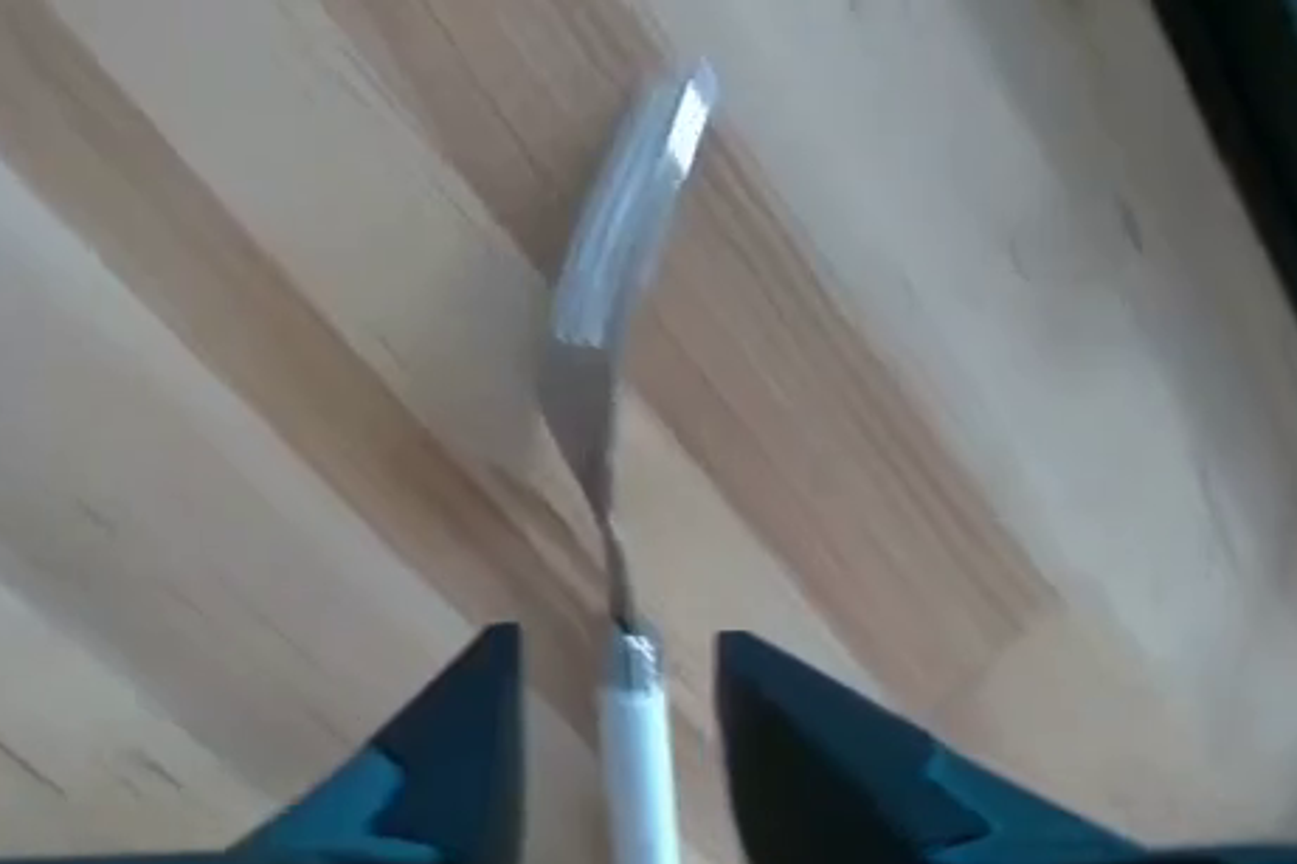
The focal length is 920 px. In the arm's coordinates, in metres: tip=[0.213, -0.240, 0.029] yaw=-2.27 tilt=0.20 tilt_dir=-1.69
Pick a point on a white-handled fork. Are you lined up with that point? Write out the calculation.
White-handled fork: at (609, 536)
Spot straight below the gripper: (580, 559)
Gap right in the picture ≈ 0.005 m
Gap up in the picture ≈ 0.004 m
Picture right, in the arm's axes = (cos(yaw), sin(yaw)) = (cos(-2.27), sin(-2.27)) = (-0.644, -0.765)
Picture up, in the arm's axes = (-sin(yaw), cos(yaw)) = (0.765, -0.644)
Move = gap right * picture right + gap up * picture up = 0.005 * (-0.644, -0.765) + 0.004 * (0.765, -0.644) = (0.000, -0.006) m
New position = tip + move = (0.213, -0.240) + (0.000, -0.006) = (0.213, -0.246) m
Distance to move = sqrt(0.000^2 + (-0.006)^2) = 0.006 m
Lined up (within 0.02 m)? 0.006 < 0.02, so yes
